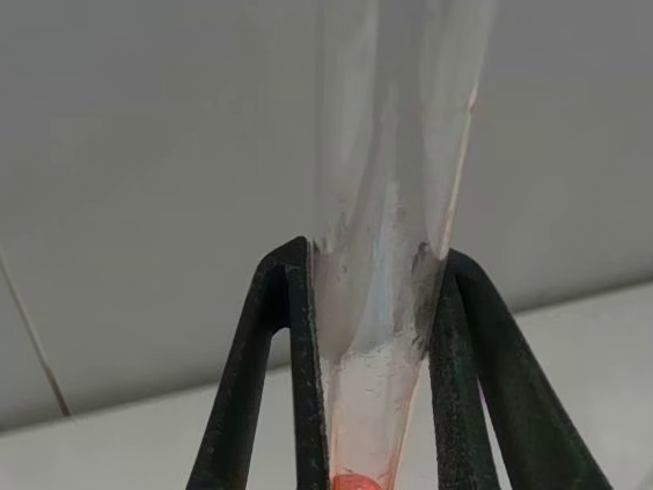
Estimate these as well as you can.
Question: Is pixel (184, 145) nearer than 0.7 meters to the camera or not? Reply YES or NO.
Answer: YES.

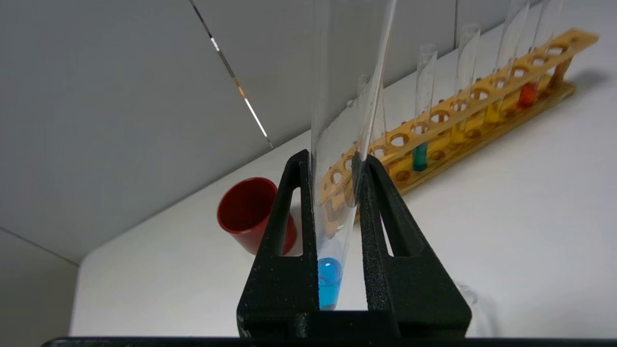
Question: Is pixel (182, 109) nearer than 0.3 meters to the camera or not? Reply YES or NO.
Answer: NO.

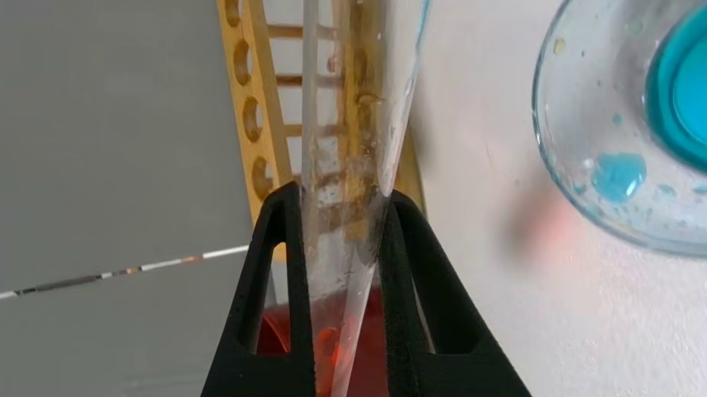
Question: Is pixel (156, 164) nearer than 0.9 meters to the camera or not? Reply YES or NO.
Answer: YES.

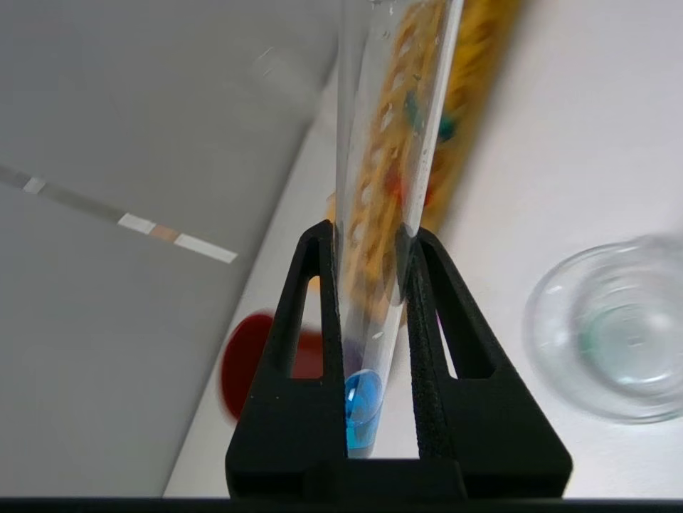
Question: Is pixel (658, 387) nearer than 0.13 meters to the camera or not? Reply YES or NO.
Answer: NO.

